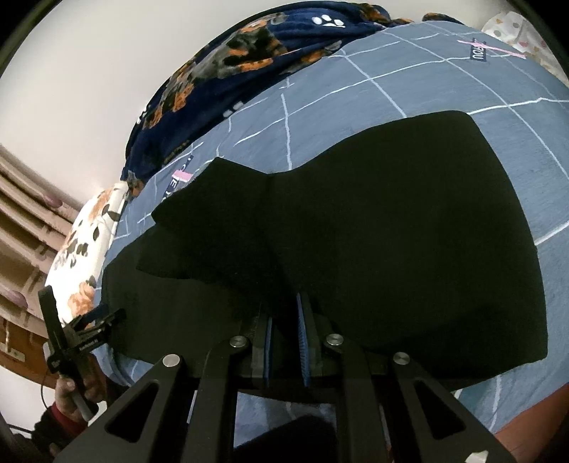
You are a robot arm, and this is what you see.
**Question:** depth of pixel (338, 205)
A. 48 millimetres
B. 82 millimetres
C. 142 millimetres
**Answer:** C

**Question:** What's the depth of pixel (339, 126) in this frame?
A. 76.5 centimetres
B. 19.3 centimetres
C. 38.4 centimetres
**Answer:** B

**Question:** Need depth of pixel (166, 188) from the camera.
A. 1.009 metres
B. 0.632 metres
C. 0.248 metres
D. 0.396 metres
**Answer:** D

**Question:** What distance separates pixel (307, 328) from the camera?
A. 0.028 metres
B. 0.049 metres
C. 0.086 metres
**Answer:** C

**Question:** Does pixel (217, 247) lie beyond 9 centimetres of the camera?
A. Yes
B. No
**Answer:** A

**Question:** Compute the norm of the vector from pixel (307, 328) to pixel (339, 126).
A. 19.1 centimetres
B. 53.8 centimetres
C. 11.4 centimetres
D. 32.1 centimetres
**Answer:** A

